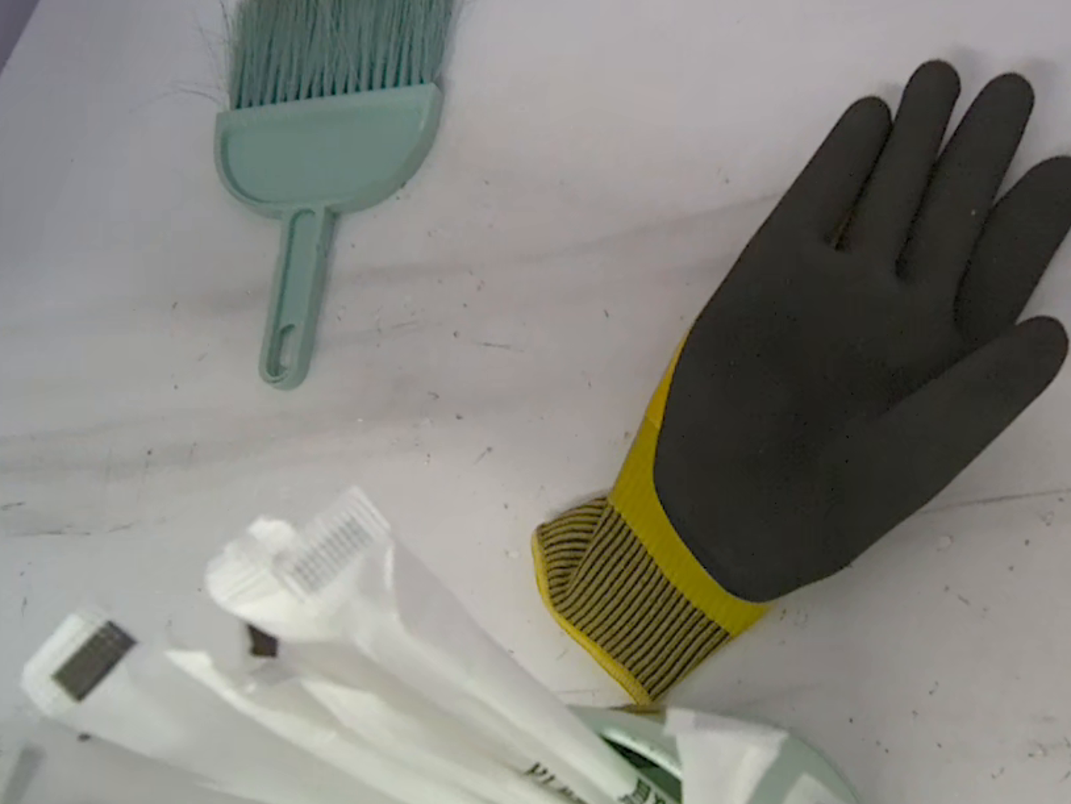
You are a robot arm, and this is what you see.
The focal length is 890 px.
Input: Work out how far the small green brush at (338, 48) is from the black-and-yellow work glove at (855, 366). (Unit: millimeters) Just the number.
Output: 292
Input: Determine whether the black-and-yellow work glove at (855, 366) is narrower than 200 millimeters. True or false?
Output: true
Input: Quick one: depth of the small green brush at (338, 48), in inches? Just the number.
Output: 16.5
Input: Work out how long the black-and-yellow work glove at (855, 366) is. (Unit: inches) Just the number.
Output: 8.5
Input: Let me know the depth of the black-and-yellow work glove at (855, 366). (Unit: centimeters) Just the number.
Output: 30.3
